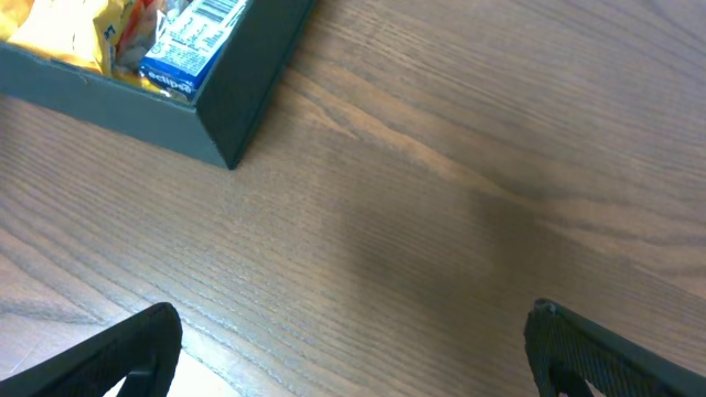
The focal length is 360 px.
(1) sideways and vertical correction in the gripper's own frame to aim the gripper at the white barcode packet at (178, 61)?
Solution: left: 3.7 inches / up: 2.3 inches
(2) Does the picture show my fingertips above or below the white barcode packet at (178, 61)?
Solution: below
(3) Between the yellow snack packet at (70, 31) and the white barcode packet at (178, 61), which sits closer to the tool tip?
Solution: the white barcode packet
